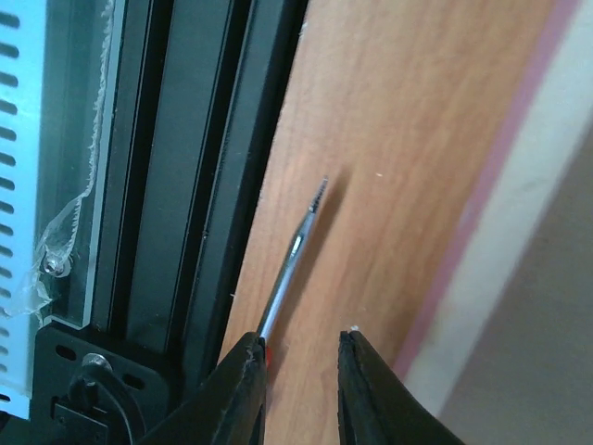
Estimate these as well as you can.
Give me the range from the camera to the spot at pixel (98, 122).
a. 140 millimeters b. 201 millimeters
a
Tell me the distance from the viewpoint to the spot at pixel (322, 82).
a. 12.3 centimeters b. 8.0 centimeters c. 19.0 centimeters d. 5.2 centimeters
a
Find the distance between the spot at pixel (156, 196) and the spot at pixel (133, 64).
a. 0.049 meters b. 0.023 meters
a
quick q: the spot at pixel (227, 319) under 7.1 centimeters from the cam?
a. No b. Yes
a
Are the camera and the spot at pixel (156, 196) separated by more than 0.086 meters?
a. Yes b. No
a
